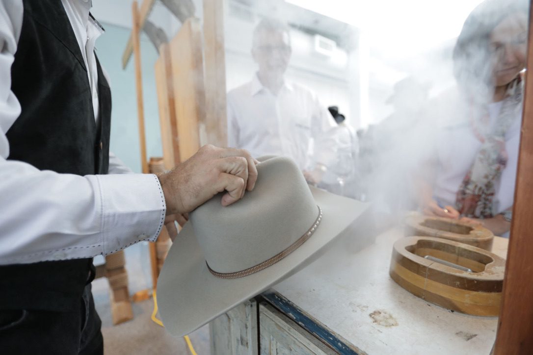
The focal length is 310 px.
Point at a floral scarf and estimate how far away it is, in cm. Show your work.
Pixel: (489, 161)
Edge pixels: (468, 216), (519, 76)
Size in pixels = √((519 − 468)² + (216 − 76)²) = 149 px
Real size ≈ 47.6 cm
Depth = focal length × real size ÷ size in pixels = 310 × 47.6 ÷ 149 = 99.0 cm
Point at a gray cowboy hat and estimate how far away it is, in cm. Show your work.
Pixel: (248, 244)
Edge pixels: (159, 306), (325, 191)
Size in pixels = √((325 − 159)² + (306 − 191)²) = 202 px
Real size ≈ 37.3 cm
Depth = focal length × real size ÷ size in pixels = 310 × 37.3 ÷ 202 = 57.2 cm
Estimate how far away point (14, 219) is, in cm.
40.4
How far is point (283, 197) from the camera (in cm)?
57.1
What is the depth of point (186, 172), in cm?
52.0
